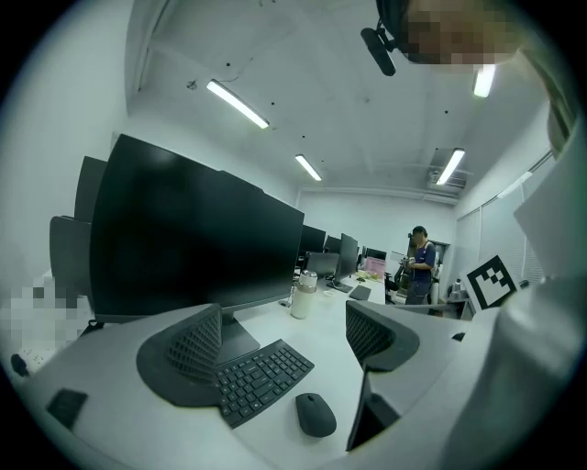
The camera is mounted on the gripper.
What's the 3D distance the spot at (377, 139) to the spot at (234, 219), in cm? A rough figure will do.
About 347 centimeters, straight-line.
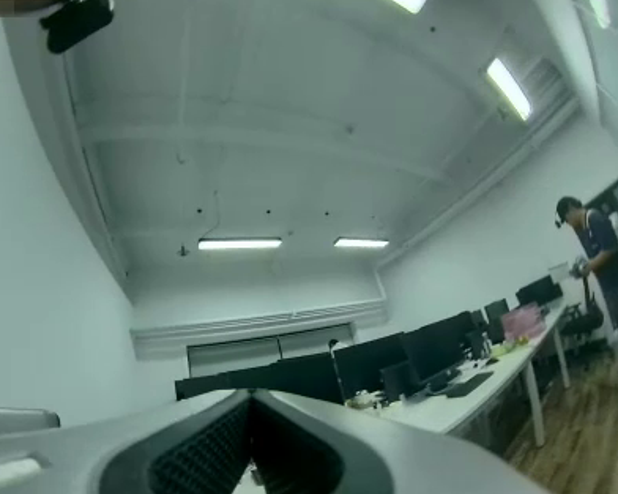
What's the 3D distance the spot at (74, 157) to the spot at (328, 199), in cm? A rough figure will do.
About 336 centimeters, straight-line.
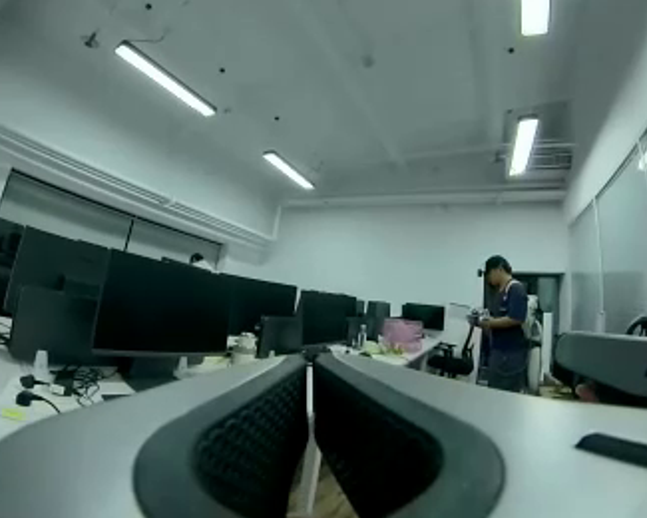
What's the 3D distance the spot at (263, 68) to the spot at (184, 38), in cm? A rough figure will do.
About 90 centimeters, straight-line.
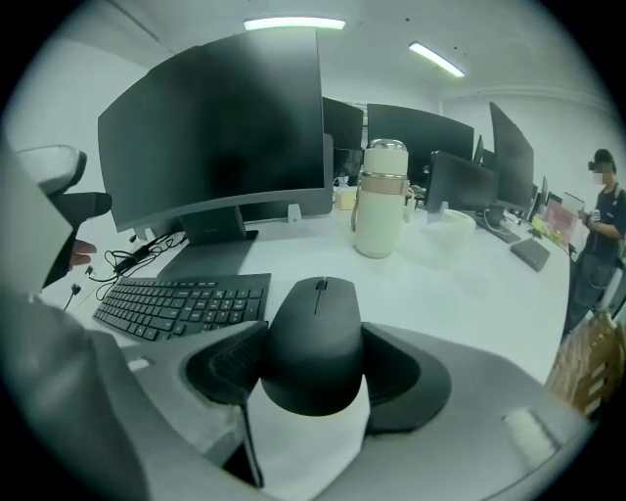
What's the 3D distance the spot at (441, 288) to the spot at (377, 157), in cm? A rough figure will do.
About 24 centimeters, straight-line.
